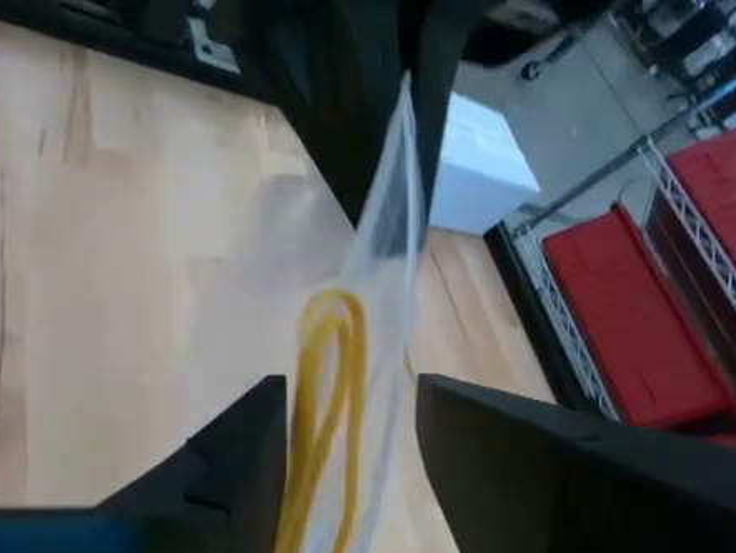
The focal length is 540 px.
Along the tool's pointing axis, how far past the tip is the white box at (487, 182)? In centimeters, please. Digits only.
39.5
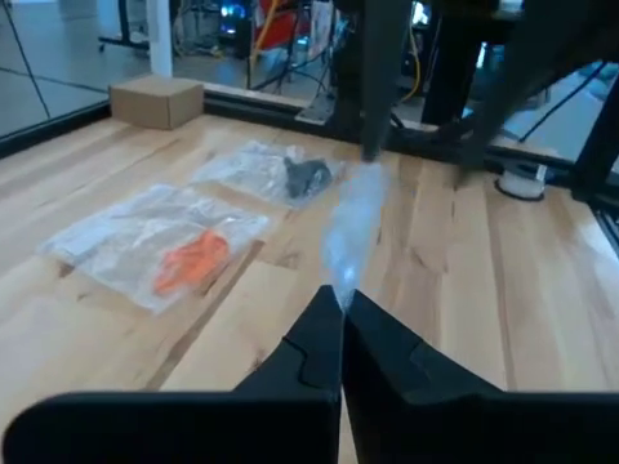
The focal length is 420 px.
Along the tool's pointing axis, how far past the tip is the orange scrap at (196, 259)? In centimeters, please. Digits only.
24.8
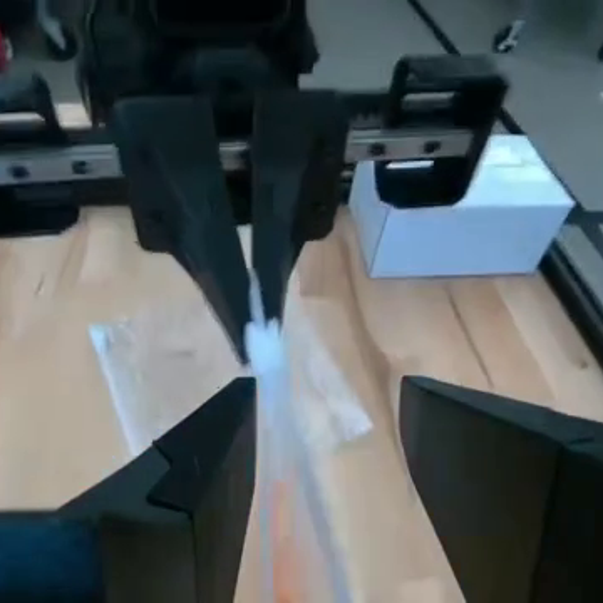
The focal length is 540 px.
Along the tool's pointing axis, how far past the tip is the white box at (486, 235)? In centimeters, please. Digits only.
34.5
